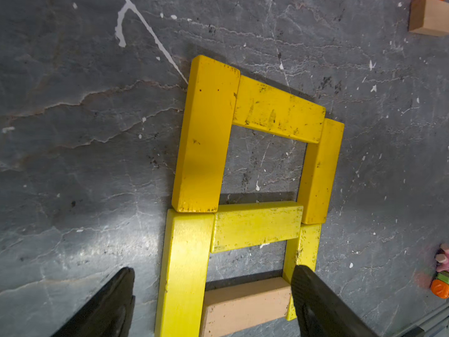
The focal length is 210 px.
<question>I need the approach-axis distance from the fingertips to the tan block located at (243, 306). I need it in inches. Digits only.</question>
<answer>1.6</answer>
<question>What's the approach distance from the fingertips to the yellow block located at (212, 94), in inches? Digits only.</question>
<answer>2.7</answer>
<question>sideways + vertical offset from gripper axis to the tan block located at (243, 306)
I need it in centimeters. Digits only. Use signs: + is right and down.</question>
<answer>(+2.4, +8.8)</answer>
